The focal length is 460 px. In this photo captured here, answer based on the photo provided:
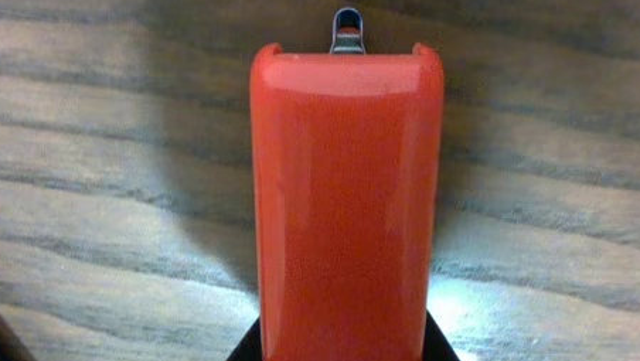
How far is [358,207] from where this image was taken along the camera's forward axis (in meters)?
0.061

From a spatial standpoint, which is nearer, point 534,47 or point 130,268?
point 534,47

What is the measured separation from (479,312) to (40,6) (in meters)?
0.099

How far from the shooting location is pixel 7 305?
0.104 meters

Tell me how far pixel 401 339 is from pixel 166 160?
0.170ft

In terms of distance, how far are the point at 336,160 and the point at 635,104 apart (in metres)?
0.054

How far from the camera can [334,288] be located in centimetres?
6.4

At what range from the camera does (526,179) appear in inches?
3.24

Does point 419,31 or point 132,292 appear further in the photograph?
point 132,292

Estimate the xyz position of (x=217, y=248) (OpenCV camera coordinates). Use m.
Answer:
(-0.021, 0.014, 0.093)

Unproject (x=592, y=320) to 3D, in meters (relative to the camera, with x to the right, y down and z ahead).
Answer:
(0.057, 0.029, 0.095)

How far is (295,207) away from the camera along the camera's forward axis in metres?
0.061

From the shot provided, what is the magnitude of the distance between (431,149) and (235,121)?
3.7cm

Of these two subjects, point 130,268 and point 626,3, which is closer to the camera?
point 626,3

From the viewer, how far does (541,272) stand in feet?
0.297

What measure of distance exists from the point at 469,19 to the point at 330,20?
0.022 meters

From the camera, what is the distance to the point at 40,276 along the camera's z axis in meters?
0.100

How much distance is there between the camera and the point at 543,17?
7.0 cm

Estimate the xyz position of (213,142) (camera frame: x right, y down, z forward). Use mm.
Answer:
(-19, -7, 83)

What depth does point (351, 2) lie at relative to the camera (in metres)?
0.071
